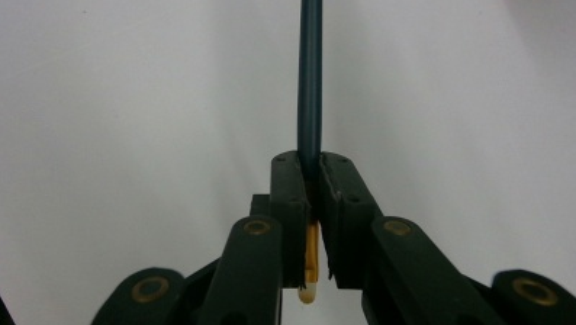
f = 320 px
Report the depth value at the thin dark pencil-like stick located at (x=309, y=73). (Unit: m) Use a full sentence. The estimated depth of the thin dark pencil-like stick located at (x=309, y=73) from the camera is 0.082 meters.
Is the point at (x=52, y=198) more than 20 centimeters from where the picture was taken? no
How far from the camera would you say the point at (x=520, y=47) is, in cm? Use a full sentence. The distance between the lens and the point at (x=520, y=47) is 17.2 centimeters.
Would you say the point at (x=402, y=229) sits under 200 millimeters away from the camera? yes
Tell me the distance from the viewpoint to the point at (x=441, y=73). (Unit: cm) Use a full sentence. Along the camera's viewing axis, the point at (x=441, y=73) is 16.7 centimeters out.
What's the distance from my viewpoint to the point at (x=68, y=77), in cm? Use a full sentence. The camera is separated from the point at (x=68, y=77) by 14.6 centimeters.
